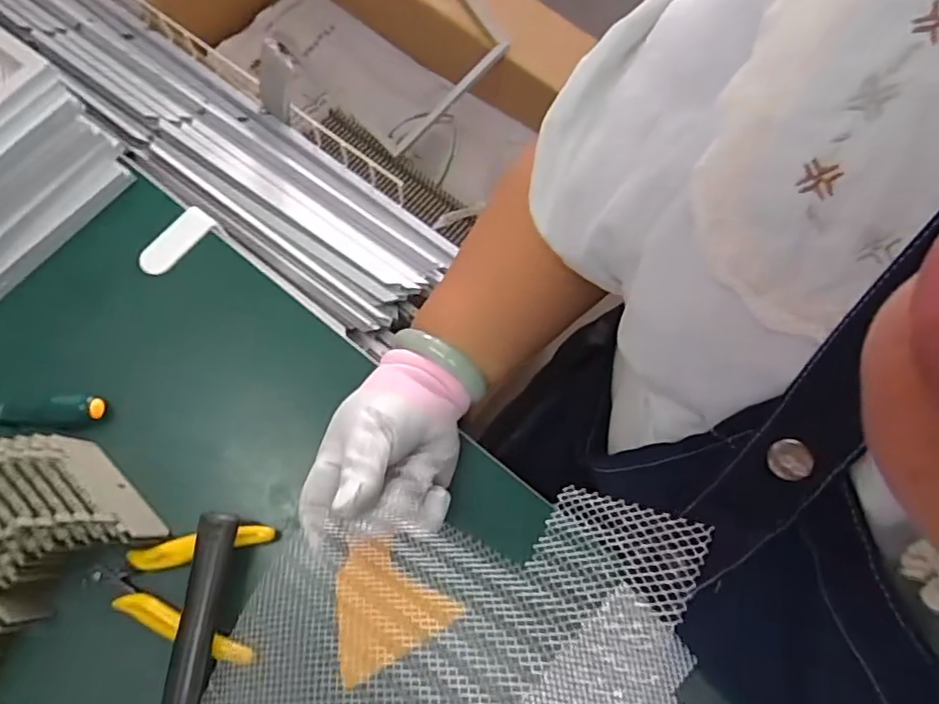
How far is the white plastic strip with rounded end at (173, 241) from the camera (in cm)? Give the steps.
Edges: (143, 272), (205, 212)
True size across the line of sight ≈ 6.7 cm
Apparent size = sqrt((205 - 143)^2 + (272 - 212)^2) = 86 px
Focal length ≈ 600 px
Depth = focal length * true size / apparent size = 600 * 6.7 / 86 = 46.7 cm
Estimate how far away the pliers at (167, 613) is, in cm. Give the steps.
Edges: (91, 576), (279, 532)
True size across the line of sight ≈ 12.0 cm
Apparent size = sqrt((279 - 91)^2 + (576 - 532)^2) = 193 px
Depth = focal length * true size / apparent size = 600 * 12.0 / 193 = 37.3 cm
